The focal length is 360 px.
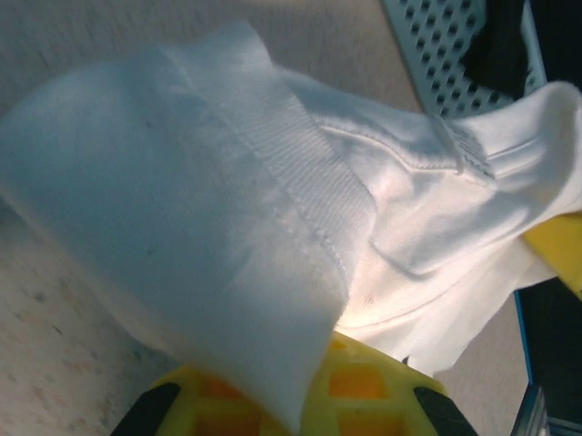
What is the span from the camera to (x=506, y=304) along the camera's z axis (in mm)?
536

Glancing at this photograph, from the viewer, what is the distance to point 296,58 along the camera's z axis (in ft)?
0.81

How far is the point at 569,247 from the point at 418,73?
0.25 meters

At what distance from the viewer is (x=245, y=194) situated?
61mm

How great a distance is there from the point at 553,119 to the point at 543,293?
0.56 meters

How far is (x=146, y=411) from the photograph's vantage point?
5.7cm

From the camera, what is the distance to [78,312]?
139 millimetres

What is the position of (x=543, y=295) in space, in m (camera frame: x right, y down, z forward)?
(0.429, 0.133, 0.595)

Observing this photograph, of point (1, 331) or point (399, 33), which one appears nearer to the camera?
point (1, 331)

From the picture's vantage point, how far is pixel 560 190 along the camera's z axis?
15.0cm

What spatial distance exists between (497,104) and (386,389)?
0.35 meters

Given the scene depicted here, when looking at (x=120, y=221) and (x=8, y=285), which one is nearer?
(x=120, y=221)

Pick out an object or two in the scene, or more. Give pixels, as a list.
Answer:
- ribbed band (305, 186)
- small label (466, 145)

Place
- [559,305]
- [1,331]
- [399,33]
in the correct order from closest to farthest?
[1,331] < [399,33] < [559,305]

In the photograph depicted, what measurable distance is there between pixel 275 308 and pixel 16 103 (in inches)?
5.39

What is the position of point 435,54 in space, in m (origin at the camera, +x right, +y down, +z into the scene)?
(0.138, -0.157, 0.337)

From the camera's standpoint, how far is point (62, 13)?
144mm

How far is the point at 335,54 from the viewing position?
27.9 centimetres
